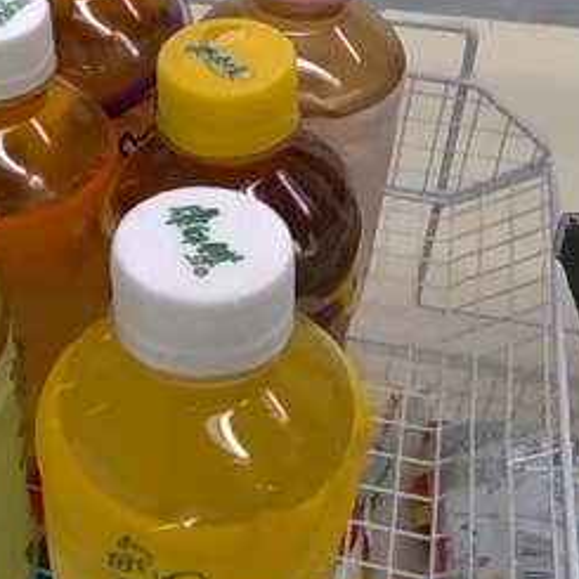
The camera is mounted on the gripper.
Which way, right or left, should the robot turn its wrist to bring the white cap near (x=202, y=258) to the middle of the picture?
Left.

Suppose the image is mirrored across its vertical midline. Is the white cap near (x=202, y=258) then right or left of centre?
Right.

